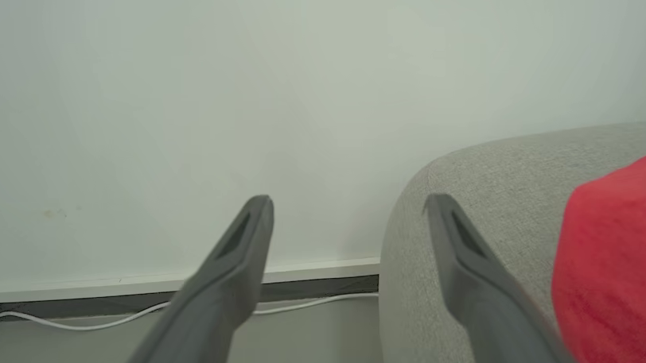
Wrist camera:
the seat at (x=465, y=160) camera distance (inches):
12
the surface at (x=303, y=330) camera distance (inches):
21
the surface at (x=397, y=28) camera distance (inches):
15
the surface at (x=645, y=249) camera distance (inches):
4
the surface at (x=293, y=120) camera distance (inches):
17
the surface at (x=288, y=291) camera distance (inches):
23
